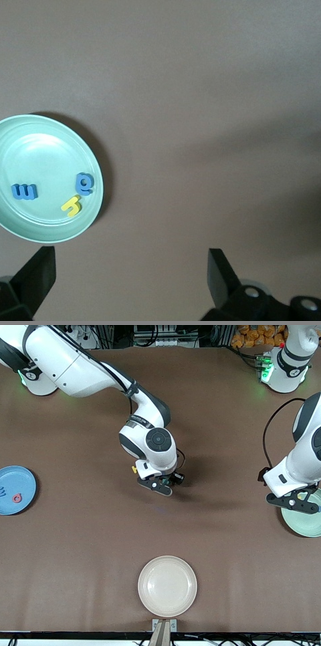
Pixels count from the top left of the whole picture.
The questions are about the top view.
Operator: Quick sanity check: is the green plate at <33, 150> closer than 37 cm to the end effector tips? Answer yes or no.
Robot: yes
